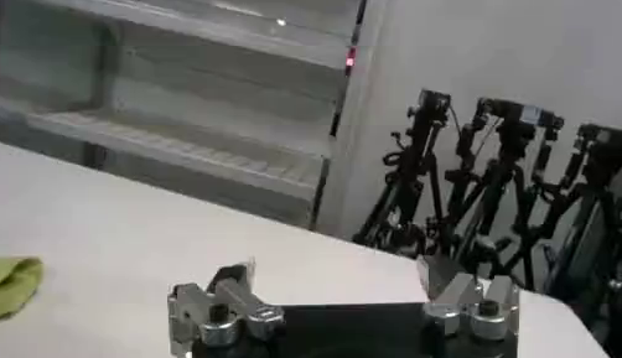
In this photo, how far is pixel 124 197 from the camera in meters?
0.648

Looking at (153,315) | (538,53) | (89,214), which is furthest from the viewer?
(538,53)

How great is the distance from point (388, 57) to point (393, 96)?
144 millimetres

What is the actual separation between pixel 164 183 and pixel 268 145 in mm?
442

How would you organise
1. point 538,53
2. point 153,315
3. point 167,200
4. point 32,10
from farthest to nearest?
point 538,53, point 32,10, point 167,200, point 153,315

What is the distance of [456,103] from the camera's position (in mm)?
1540

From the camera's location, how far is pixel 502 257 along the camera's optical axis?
4.410 feet

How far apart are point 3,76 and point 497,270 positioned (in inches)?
61.85

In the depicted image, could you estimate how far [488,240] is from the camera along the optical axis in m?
1.260

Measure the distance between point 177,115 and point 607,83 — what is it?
1.594m

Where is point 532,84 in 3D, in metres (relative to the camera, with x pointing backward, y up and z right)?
(-1.487, 0.351, 0.826)

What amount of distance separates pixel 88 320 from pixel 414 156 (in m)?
0.946

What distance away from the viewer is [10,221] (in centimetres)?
51.5

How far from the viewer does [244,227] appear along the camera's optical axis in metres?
0.636

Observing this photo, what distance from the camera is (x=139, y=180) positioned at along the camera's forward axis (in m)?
1.613

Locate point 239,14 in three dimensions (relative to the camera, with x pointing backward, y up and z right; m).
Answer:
(-1.455, 0.577, -0.248)

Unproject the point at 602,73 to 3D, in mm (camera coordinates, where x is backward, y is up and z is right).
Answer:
(-1438, 384, 1067)

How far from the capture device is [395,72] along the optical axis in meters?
1.546

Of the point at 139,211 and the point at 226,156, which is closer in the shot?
the point at 139,211

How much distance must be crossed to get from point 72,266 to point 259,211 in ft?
3.610

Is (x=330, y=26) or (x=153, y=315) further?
(x=330, y=26)

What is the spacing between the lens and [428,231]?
122.8 cm

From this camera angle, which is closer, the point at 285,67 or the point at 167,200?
the point at 167,200
